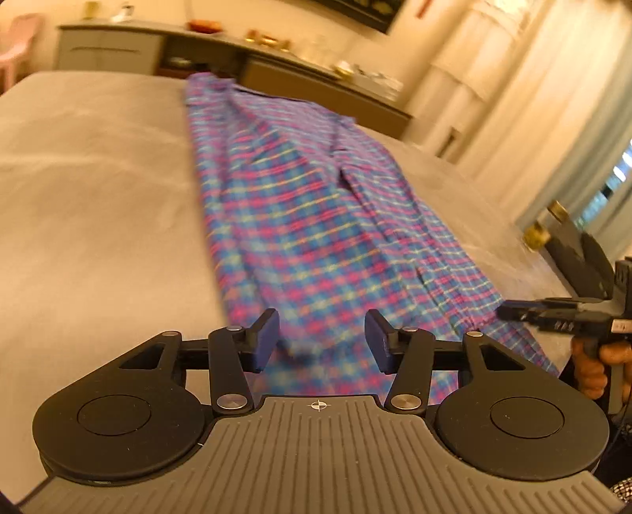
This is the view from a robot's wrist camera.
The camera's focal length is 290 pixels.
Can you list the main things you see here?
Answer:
Checked cloth, pale surface, gripper, counter with items, curtains, pink chair, a hand holding a device.
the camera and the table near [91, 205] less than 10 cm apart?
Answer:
No.
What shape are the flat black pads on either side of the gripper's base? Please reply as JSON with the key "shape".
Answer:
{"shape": "round"}
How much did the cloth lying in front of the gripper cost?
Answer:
Can't tell from the photo.
